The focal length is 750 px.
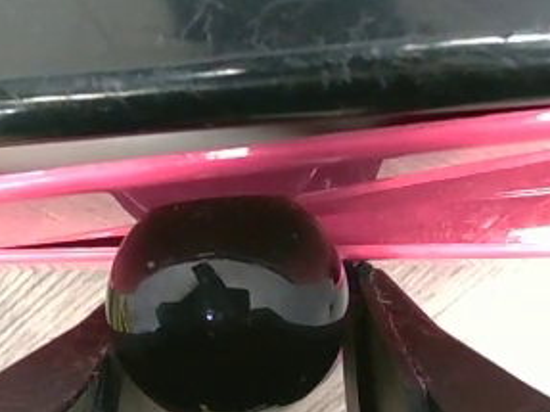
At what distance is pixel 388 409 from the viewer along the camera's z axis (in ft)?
0.351

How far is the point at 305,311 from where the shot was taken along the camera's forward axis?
0.362 ft

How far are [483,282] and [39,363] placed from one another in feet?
0.567

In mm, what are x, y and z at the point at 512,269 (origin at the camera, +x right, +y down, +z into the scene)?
(75, 20, 237)

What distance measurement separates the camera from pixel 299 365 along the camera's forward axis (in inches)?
4.37

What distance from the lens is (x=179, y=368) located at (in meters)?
0.107

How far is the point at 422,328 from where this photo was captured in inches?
4.33

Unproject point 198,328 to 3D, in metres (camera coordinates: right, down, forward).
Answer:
(-0.011, 0.017, 0.106)

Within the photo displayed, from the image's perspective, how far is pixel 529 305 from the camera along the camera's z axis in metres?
0.235

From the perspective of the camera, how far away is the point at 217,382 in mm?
108

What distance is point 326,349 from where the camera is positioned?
0.373 feet

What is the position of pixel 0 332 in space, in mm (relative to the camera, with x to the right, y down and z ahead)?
(-96, 44, 263)

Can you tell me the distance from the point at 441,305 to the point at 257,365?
0.469 feet

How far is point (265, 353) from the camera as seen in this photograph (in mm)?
108

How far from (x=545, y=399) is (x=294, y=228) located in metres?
0.045
